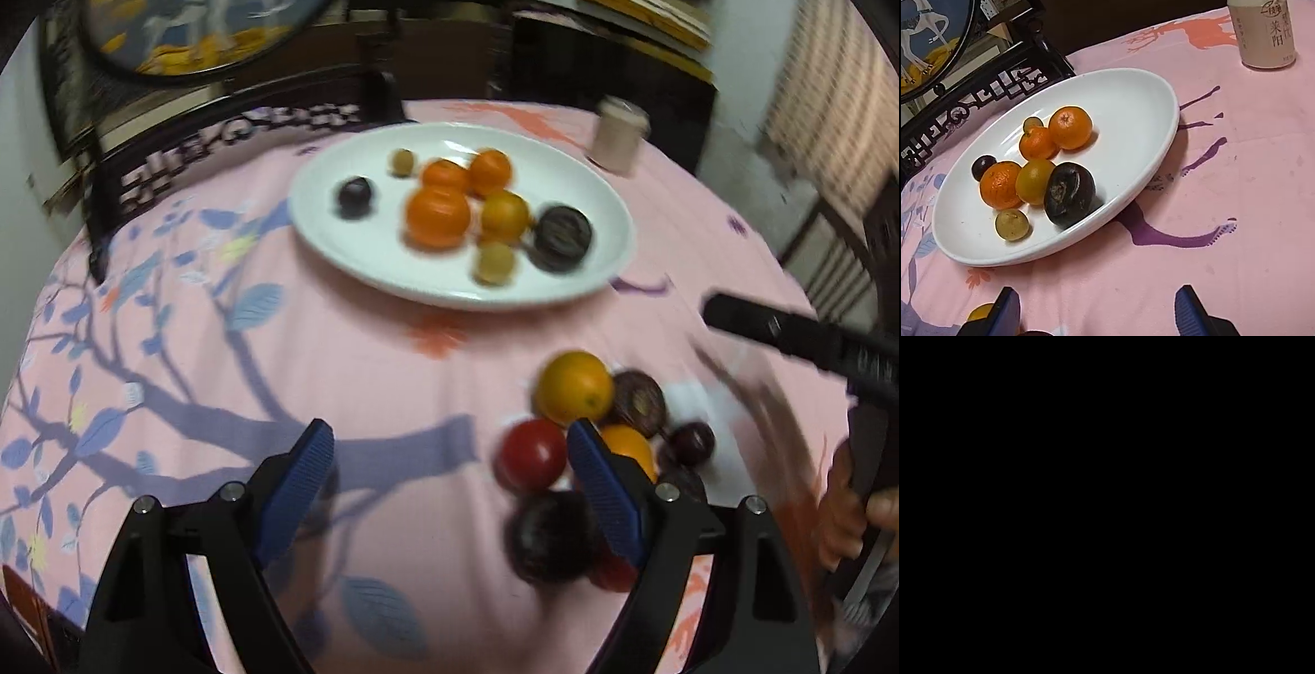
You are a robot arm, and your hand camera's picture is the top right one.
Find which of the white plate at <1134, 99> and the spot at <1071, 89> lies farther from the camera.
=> spot at <1071, 89>
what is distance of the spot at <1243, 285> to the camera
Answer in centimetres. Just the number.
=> 14.2
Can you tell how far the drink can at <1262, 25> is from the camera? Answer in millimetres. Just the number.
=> 249
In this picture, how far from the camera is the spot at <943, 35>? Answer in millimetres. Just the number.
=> 384
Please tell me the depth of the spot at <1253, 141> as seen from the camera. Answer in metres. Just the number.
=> 0.214
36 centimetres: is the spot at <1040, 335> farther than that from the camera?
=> no
